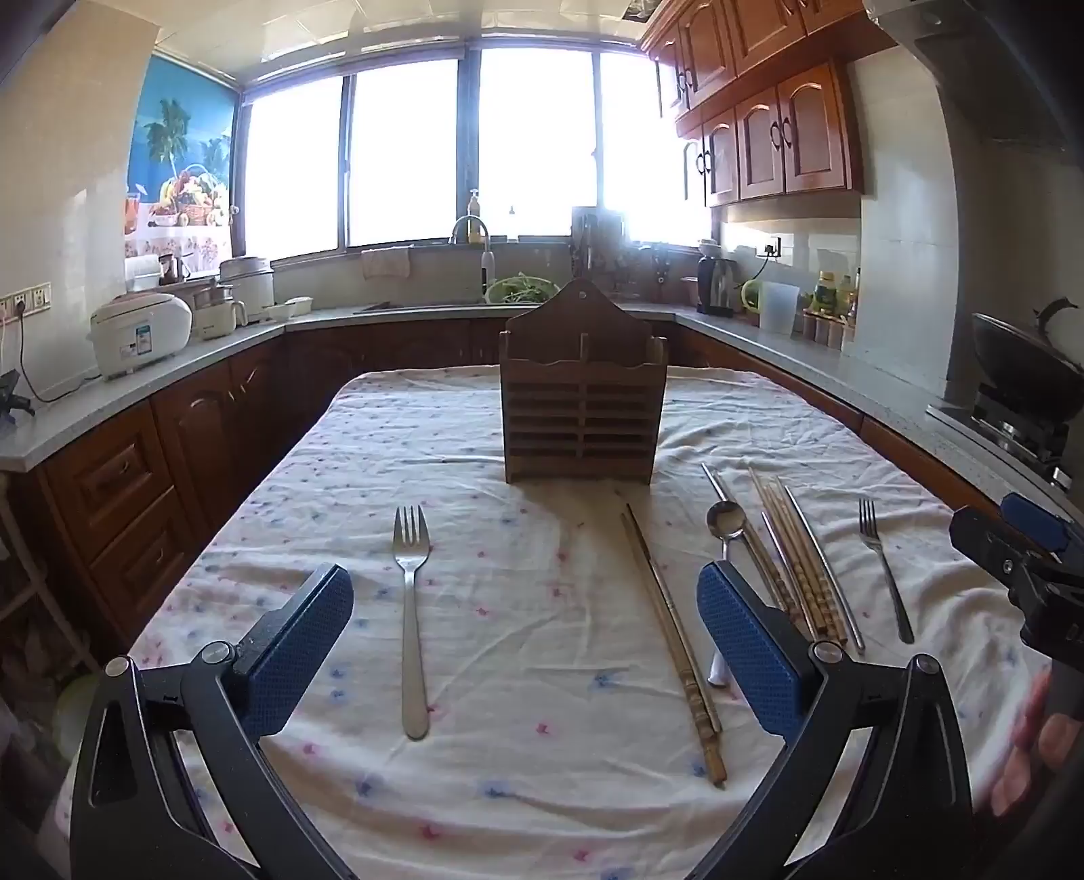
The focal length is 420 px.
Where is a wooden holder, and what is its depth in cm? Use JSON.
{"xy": [581, 365], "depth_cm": 35.0}
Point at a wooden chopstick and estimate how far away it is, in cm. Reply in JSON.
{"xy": [705, 719], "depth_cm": 16.4}
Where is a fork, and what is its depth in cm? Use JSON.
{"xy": [867, 514], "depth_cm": 30.1}
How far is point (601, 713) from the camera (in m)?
0.18
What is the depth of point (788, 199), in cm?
101.3
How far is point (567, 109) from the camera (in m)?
1.65
